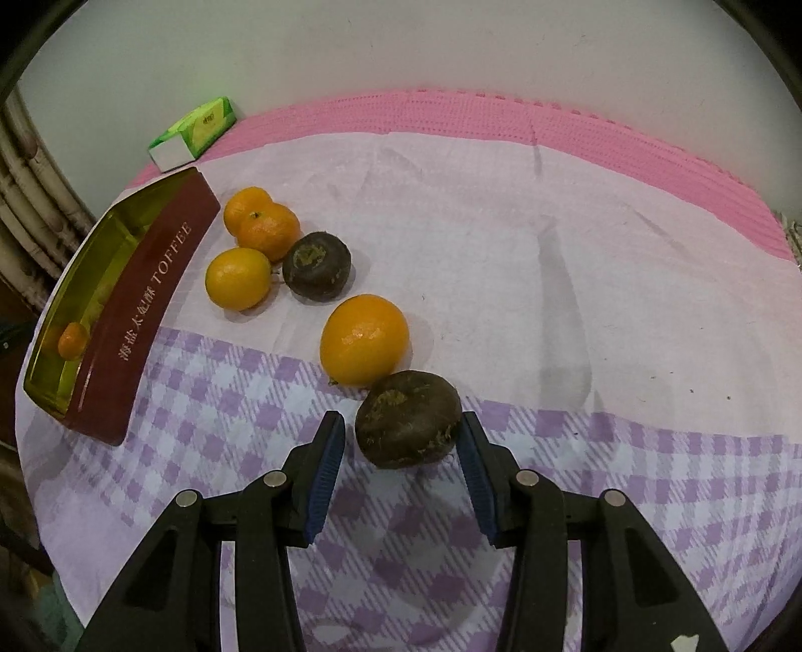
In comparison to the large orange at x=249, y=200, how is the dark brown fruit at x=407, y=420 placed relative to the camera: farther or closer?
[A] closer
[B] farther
A
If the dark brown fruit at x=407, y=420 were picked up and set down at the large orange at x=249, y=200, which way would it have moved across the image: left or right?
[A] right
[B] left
B
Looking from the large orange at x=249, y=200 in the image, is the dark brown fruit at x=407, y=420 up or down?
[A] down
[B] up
A
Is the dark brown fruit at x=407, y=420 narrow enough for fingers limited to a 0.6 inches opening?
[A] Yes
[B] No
B
